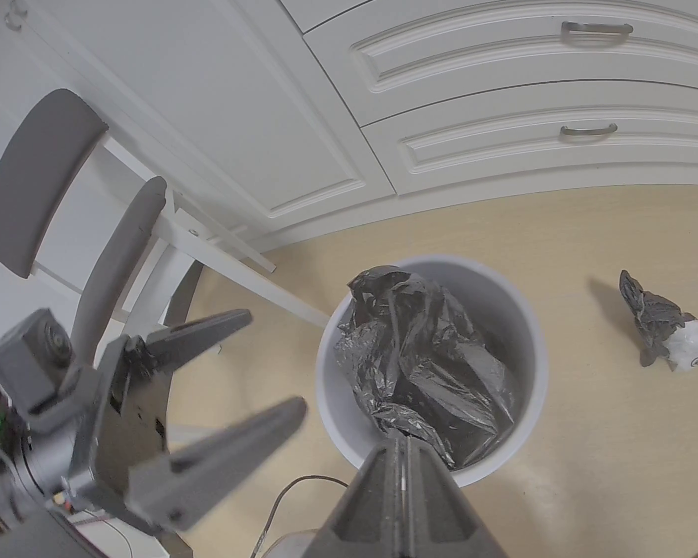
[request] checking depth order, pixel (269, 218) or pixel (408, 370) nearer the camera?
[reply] pixel (408, 370)
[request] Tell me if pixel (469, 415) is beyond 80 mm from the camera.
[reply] yes
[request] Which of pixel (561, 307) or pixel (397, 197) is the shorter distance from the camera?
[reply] pixel (561, 307)
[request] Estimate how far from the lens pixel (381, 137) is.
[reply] 444 mm
